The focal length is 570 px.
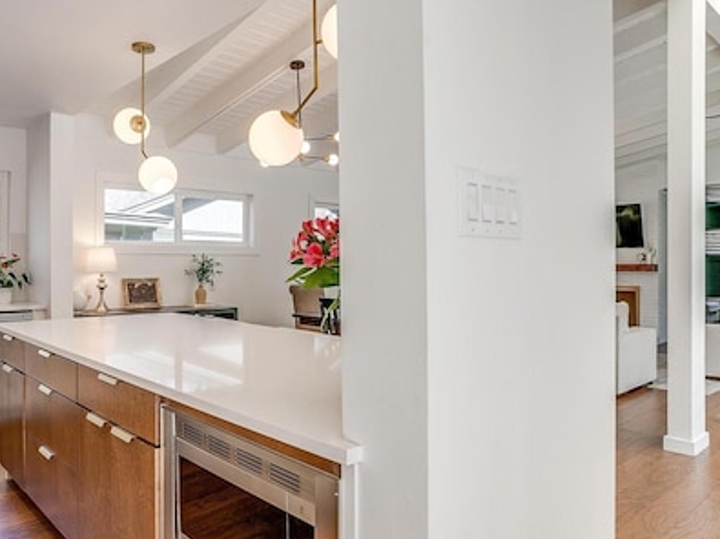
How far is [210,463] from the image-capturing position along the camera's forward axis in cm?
137

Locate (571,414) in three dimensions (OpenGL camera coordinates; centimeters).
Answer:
(46, -32, -133)

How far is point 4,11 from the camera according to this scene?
2524 millimetres

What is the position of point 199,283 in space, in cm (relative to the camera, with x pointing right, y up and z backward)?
(-171, -15, -590)

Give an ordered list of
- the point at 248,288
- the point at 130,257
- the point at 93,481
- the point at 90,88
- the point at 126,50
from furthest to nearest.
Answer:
1. the point at 248,288
2. the point at 130,257
3. the point at 90,88
4. the point at 126,50
5. the point at 93,481

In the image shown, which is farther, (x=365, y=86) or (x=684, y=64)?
(x=684, y=64)

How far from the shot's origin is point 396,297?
3.16 ft

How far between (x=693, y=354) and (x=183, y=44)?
11.5 ft

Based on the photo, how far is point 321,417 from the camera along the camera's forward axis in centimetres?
120

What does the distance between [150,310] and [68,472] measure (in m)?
3.46

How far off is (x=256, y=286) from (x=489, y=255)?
5.69 meters

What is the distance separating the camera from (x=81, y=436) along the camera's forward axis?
1933 mm

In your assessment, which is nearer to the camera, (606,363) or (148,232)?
(606,363)

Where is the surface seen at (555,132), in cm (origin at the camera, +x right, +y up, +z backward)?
(41, 29, -127)

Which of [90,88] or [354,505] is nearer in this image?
[354,505]

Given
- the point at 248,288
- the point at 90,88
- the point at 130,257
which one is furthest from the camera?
the point at 248,288

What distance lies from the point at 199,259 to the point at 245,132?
1.43m

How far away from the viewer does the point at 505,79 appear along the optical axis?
3.69 feet

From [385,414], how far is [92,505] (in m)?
1.42

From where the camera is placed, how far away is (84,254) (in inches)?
199

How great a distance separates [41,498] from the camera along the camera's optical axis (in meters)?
2.32

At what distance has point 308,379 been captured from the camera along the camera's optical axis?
1.61 m

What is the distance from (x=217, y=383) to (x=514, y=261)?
33.7 inches
